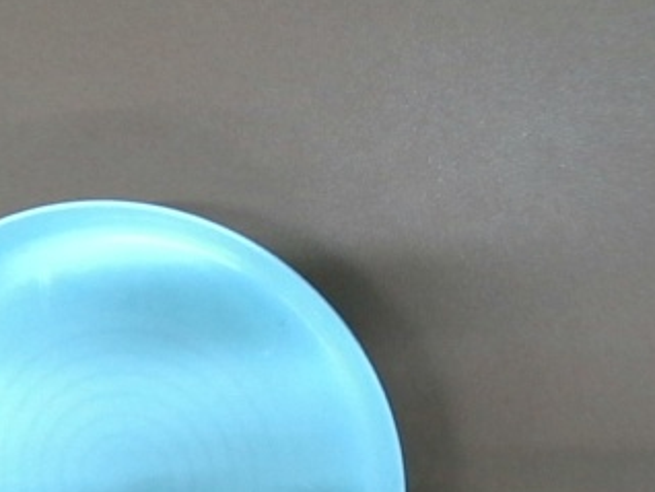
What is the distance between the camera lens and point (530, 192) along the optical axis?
0.847 ft

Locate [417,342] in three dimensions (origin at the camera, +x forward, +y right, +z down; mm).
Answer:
(262, 29, 32)

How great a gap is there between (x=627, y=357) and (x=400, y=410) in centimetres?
7.6

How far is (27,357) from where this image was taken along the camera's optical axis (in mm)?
269

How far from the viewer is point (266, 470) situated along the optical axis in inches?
10.46

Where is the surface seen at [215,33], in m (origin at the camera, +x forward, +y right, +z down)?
(0.263, -0.036, -0.067)

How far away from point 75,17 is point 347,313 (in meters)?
0.131

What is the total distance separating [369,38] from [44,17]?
0.106 m

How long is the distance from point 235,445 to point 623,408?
0.129 meters

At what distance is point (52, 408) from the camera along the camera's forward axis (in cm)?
26.9

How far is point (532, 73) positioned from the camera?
257 millimetres

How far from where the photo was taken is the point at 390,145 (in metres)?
0.261

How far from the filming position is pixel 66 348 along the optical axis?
26.9 centimetres

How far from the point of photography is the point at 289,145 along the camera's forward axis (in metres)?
0.262

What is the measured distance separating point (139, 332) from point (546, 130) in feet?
0.487

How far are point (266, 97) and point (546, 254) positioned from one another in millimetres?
103

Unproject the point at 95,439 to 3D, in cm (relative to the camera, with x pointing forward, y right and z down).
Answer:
(26.9, -8.0, 6.7)

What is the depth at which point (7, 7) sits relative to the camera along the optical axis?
26.6 centimetres
